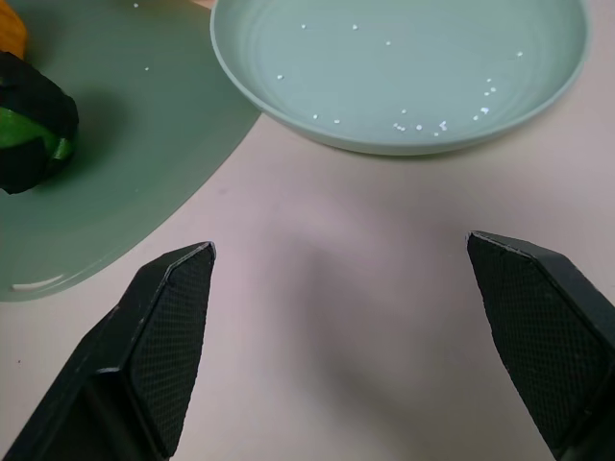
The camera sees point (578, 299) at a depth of 6.4 cm.
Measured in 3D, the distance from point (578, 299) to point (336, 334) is 8.9 cm.
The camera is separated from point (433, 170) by 17.3 cm.
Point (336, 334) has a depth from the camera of 14.1 cm.
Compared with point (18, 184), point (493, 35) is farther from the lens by 4.0 cm.
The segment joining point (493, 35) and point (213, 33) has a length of 15.3 cm.
